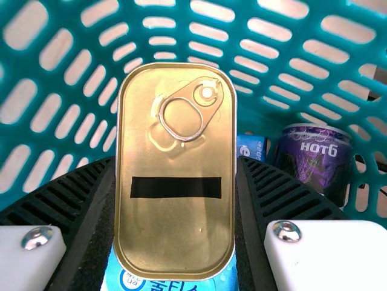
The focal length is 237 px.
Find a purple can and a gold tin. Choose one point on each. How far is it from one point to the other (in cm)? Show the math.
Purple can: at (314, 157), depth ≈ 16.9 cm
Gold tin: at (175, 236), depth ≈ 11.2 cm
Difference in the image plane ≈ 10.1 cm
Depth difference = 16.9 - 11.2 = 5.7 cm
Distance = sqrt(difference in the image plane^2 + depth difference^2) = sqrt(10.1^2 + 5.7^2) = 11.6 cm
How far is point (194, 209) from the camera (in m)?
0.11
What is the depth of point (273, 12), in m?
0.12
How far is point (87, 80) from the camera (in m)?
0.14
